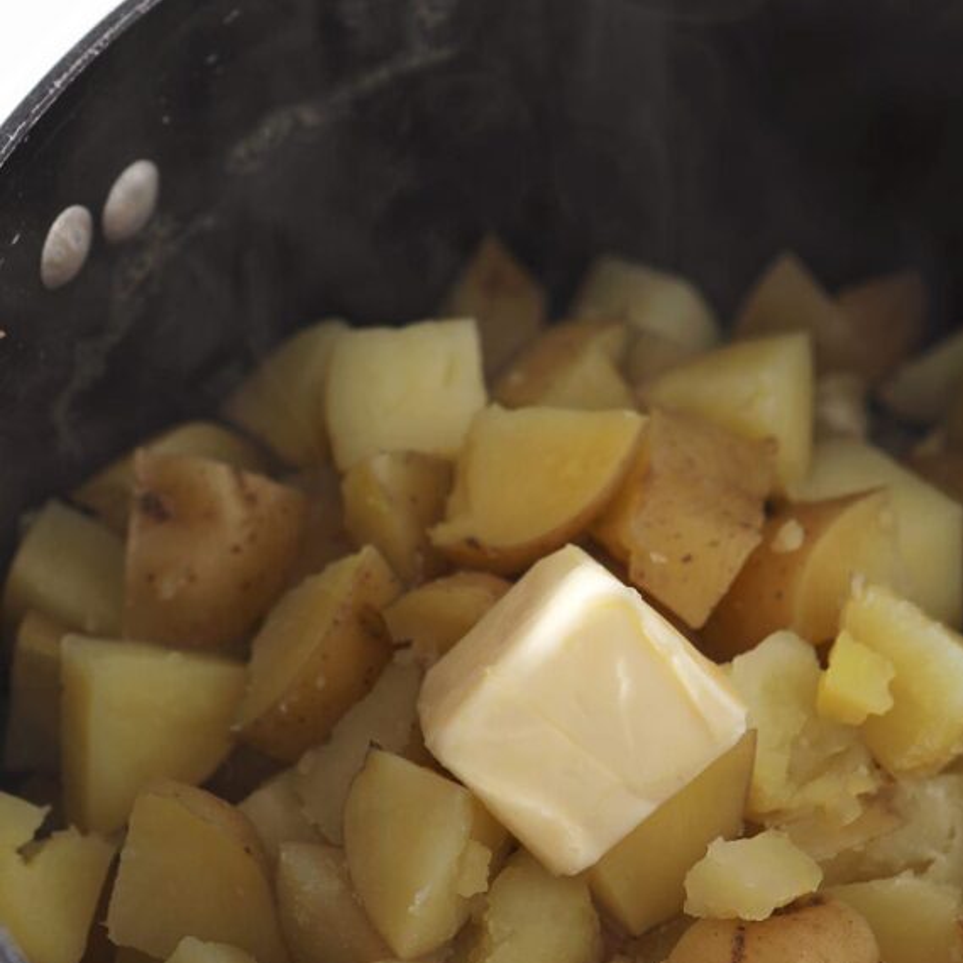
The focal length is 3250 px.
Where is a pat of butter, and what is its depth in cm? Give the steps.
Location: (574, 709)
Edges: (422, 687), (740, 733)
Apparent size = √((740 − 422)² + (733 − 687)²) = 321 px
Actual size ≈ 4.1 cm
Depth = focal length × actual size / apparent size = 3250 × 4.1 / 321 = 41.5 cm
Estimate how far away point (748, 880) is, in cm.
41.1
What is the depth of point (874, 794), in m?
0.434
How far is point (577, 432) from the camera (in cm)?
44.4
